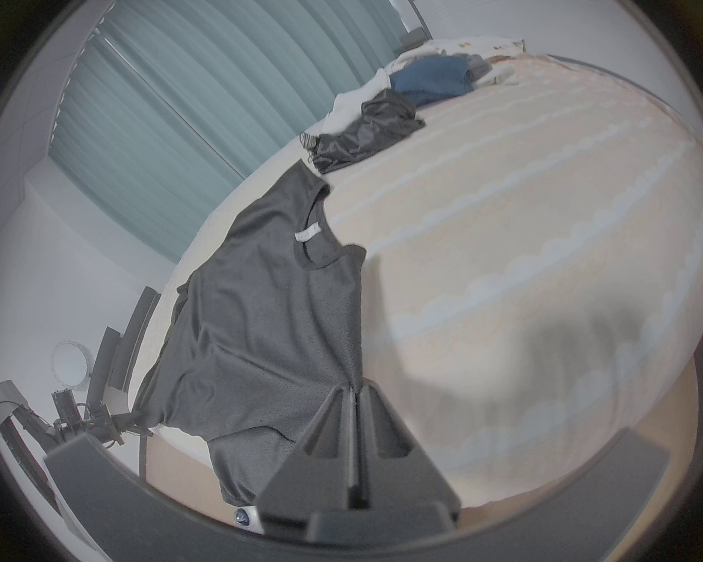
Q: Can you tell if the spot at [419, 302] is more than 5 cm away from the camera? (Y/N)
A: Y.
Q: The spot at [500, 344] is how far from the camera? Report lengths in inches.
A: That's 3.2 in.
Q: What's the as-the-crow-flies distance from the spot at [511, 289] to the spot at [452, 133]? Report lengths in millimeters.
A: Around 234 mm, point to point.
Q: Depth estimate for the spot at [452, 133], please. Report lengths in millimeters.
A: Looks like 202 mm.
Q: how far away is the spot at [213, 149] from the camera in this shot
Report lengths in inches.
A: It's 46.9 in away.
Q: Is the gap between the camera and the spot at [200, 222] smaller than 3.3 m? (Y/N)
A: Y.
